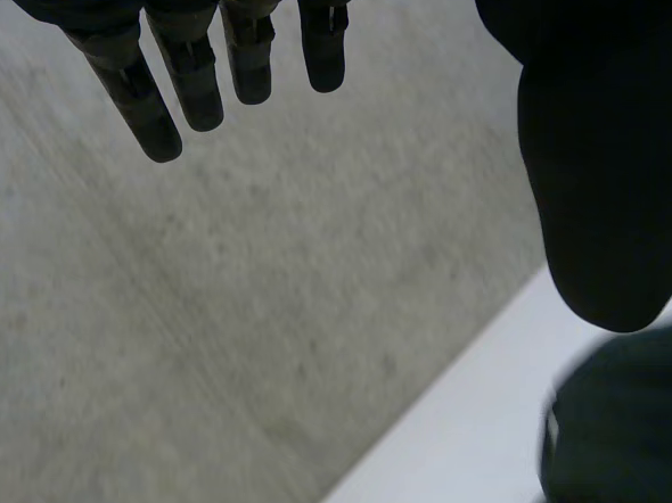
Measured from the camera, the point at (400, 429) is 62 centimetres away.
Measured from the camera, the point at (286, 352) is 62 centimetres away.
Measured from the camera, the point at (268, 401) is 59 centimetres away.
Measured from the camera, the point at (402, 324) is 70 centimetres away.
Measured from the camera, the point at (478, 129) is 90 centimetres away.
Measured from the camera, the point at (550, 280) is 76 centimetres away.
